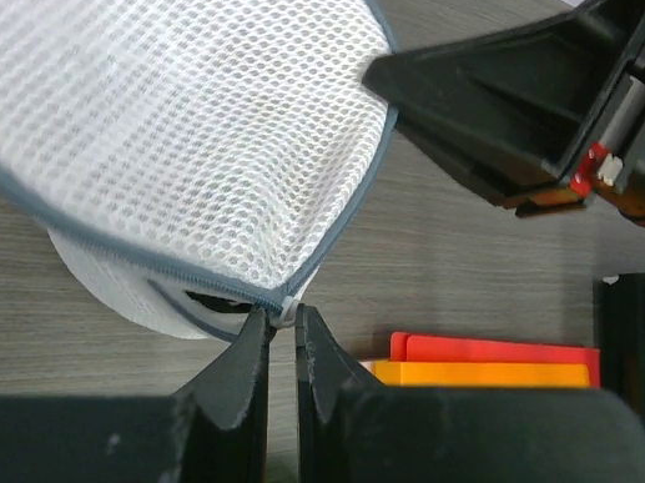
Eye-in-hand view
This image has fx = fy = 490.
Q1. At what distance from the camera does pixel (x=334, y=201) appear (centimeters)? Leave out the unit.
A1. 16.3

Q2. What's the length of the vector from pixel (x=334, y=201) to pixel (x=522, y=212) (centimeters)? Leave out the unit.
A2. 10.1

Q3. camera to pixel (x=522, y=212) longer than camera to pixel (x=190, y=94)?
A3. yes

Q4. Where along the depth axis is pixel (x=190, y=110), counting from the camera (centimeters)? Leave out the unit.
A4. 15.3

